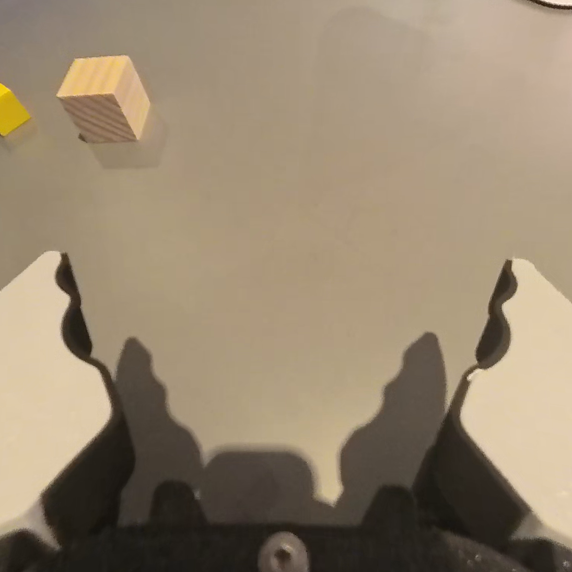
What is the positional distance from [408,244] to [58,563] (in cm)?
20.6

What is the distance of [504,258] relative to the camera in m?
0.215

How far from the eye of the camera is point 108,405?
7.2 cm

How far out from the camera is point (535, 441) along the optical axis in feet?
0.225

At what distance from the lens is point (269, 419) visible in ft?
0.625

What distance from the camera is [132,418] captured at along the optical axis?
0.648 feet

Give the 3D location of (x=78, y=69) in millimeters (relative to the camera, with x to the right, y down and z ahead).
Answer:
(-137, -143, 271)

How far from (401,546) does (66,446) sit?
5.0 cm

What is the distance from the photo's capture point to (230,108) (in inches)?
11.60

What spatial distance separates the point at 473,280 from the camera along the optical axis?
211 millimetres

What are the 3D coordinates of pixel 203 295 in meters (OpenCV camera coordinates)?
(-0.044, 0.005, 0.224)

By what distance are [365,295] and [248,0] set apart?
0.305 metres

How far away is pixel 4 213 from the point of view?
0.882 feet

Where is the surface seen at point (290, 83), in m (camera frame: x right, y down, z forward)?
(0.003, -0.148, 0.301)

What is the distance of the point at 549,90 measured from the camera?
0.269 m
